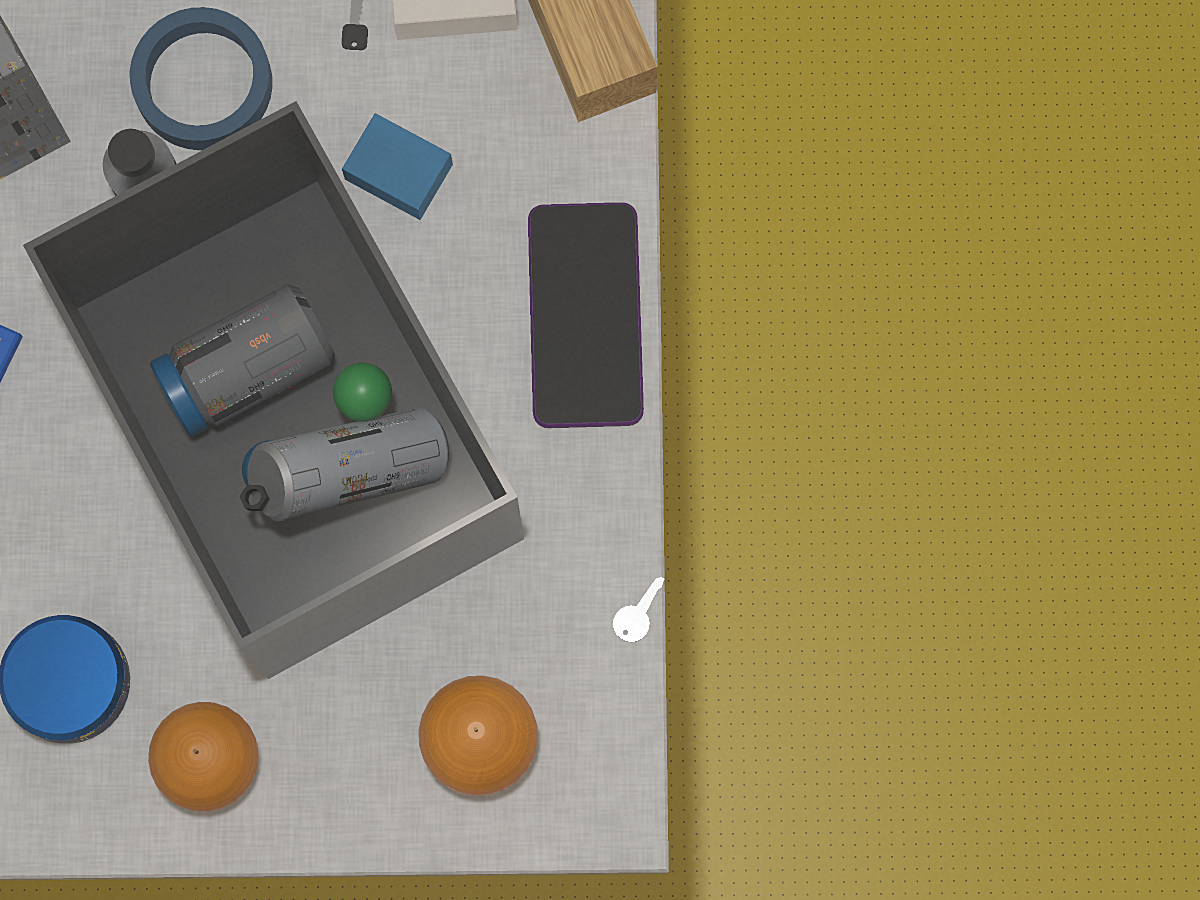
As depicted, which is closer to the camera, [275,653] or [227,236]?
[275,653]

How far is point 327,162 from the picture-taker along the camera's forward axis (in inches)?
75.95

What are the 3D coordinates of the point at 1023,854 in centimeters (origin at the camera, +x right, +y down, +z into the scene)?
(40.3, 38.5, 282.5)

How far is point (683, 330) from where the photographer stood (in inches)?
114.98

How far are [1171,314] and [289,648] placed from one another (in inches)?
49.43

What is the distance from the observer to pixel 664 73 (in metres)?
2.970

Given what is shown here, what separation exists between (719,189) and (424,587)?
3.338 ft

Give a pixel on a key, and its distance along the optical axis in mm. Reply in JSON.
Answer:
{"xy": [636, 616], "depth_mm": 2041}

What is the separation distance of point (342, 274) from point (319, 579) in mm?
217

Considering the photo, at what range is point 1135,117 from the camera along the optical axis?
2962 millimetres

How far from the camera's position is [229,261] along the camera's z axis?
208.9 centimetres

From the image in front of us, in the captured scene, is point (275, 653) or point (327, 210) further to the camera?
point (327, 210)

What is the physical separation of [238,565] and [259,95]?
0.332 meters

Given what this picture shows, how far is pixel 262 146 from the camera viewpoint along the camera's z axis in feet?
6.462

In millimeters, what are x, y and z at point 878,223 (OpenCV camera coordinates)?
(276, -224, 2941)

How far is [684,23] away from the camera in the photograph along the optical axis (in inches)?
117.32

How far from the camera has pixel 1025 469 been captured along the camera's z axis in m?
2.895

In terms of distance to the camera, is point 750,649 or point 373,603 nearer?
point 373,603
